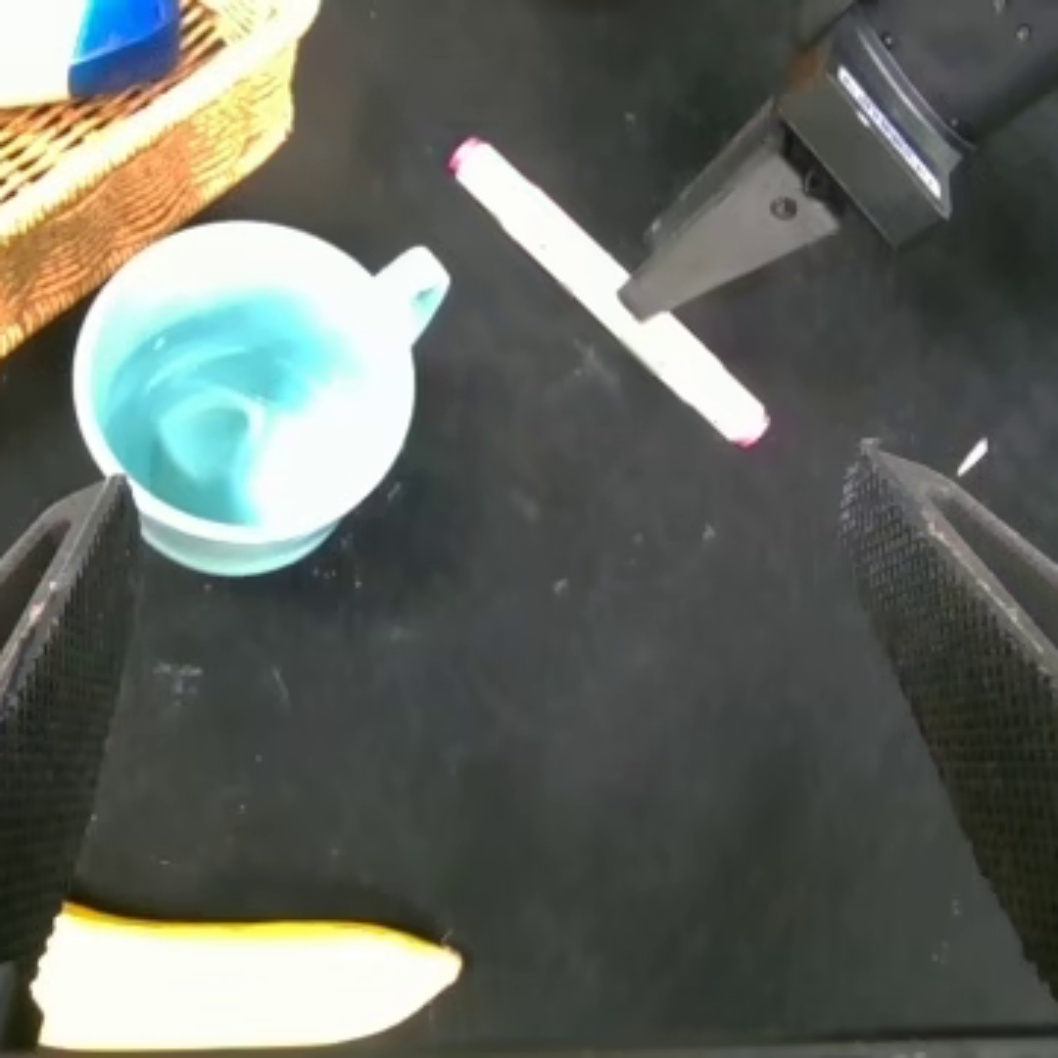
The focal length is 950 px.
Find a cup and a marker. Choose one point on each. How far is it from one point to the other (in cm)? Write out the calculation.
Cup: pixel (245, 336), depth: about 28.3 cm
Marker: pixel (512, 201), depth: about 35.2 cm
Difference across the image: about 10.8 cm
Depth difference = 35.2 - 28.3 = 6.9 cm
Distance = sqrt(difference across the image^2 + depth difference^2) = sqrt(10.8^2 + 6.9^2) = 12.8 cm
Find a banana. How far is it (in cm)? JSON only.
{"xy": [148, 985], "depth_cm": 25.1}
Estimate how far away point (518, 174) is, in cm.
35.3
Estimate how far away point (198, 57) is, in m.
0.33
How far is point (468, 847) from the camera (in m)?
0.30
